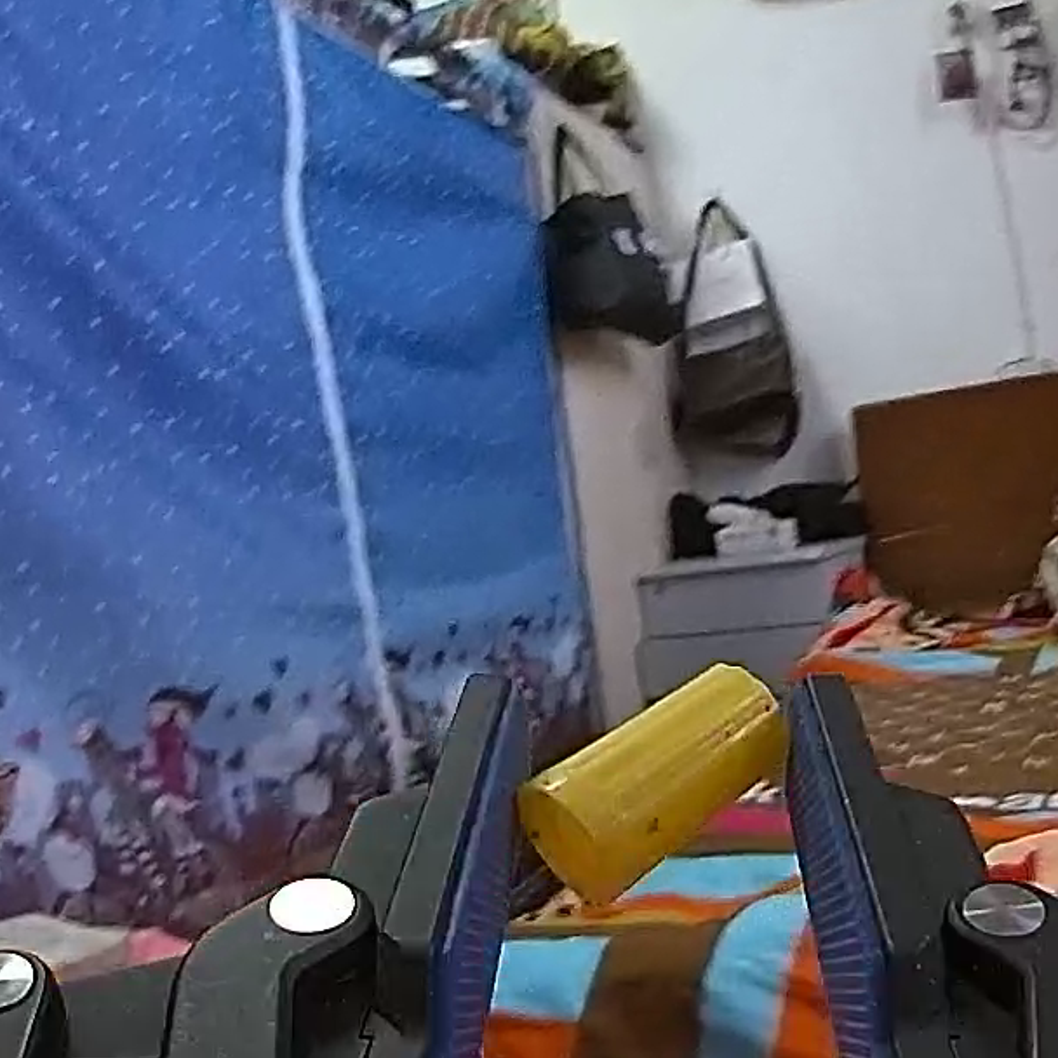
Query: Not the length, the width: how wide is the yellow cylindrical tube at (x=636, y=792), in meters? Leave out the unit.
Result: 0.014
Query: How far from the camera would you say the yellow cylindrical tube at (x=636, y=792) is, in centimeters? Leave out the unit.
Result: 10.3
